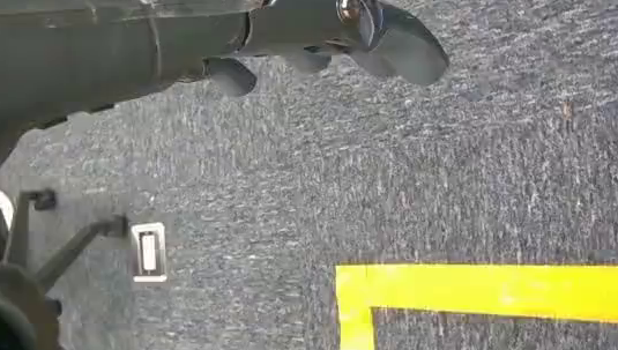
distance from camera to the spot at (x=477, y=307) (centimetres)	58.4
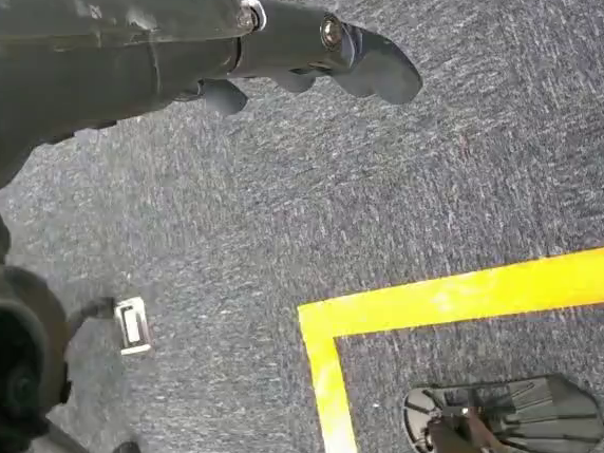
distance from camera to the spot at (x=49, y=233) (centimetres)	125.5
